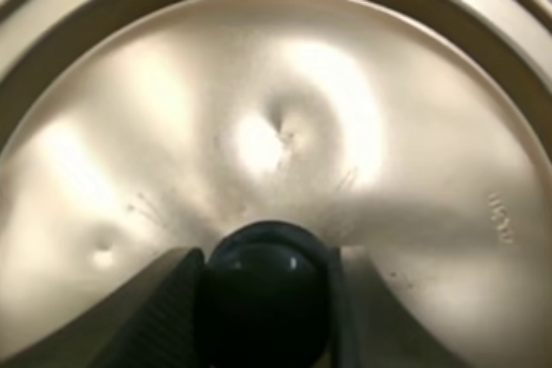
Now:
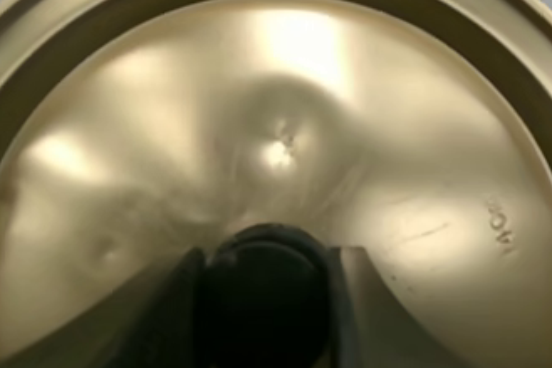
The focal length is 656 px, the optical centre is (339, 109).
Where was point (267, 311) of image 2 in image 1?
moved
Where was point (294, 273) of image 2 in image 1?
moved
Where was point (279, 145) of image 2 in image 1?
moved
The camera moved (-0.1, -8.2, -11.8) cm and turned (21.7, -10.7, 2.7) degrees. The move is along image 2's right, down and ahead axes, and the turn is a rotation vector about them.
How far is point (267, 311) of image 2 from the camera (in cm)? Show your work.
Match in image 1: it moved, so can't triangulate
Depth ≈ 11.7 cm
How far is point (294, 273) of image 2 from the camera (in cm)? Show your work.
Match in image 1: it moved, so can't triangulate
Depth ≈ 11.7 cm
